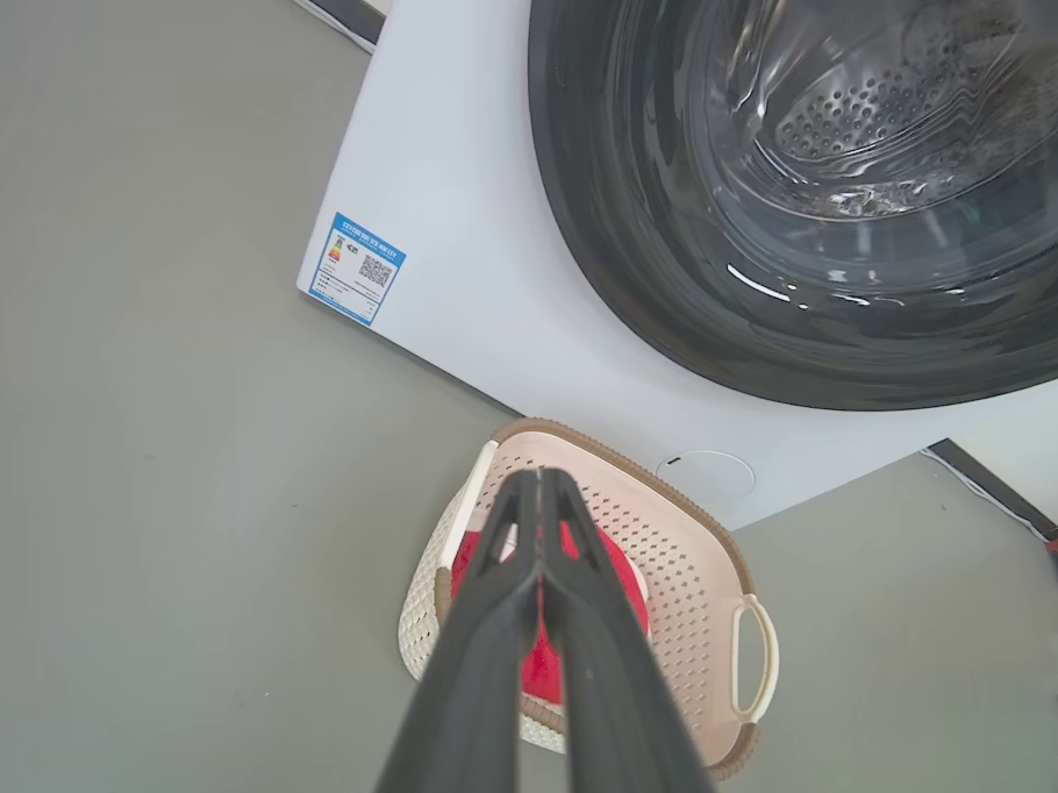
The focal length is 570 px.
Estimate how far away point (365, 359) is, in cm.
58.9
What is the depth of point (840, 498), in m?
0.928
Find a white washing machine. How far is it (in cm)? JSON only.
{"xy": [767, 230], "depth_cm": 43.1}
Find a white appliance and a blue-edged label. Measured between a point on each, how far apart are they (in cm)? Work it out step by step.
White appliance: pixel (437, 230), depth ≈ 48.2 cm
Blue-edged label: pixel (359, 263), depth ≈ 52.6 cm
Difference across the image ≈ 8.2 cm
Depth difference = 52.6 − 48.2 = 4.4 cm
Total distance = √(difference across the image² + depth difference²) = √(8.2² + 4.4²) = 9.3 cm
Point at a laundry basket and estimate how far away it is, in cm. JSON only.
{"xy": [680, 548], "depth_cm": 56.6}
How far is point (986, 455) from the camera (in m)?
1.187
